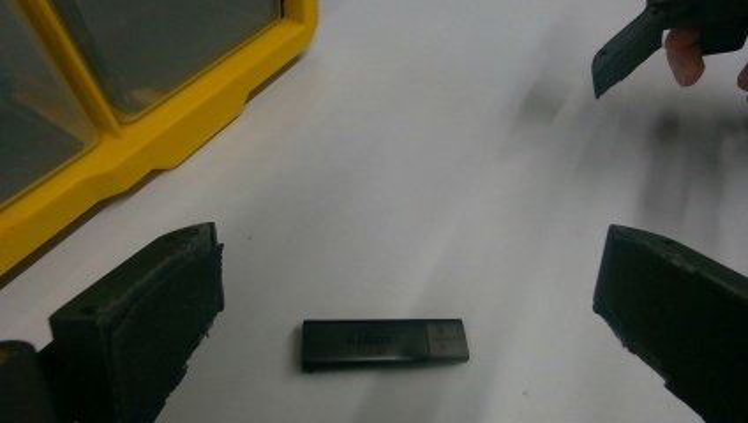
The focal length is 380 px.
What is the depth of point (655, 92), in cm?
27.1
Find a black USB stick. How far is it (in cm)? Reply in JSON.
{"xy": [344, 344], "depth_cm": 13.9}
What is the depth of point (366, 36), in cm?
27.2
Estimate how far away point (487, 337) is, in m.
0.157
